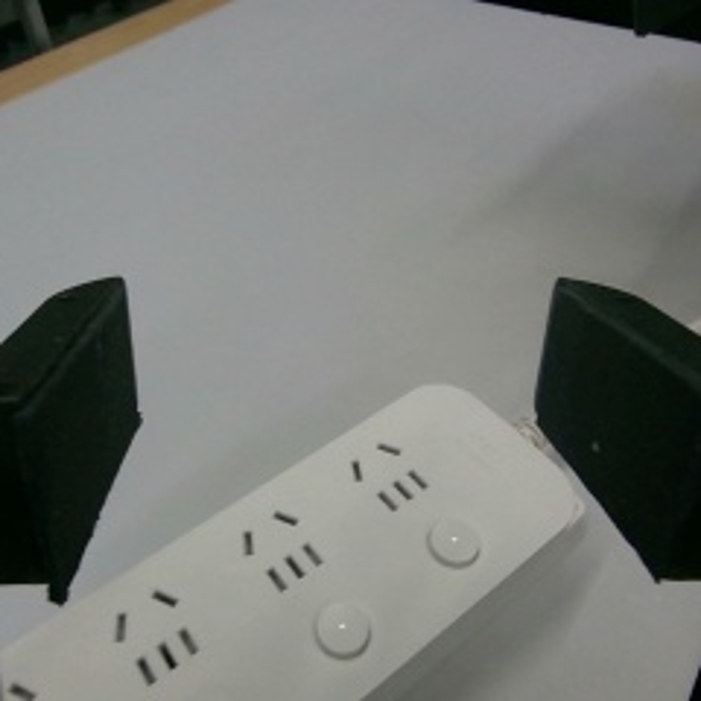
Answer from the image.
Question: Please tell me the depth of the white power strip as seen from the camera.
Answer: 17.8 cm

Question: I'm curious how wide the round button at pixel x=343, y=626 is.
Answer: 1.4 cm

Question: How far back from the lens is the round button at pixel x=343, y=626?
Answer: 17.0 cm

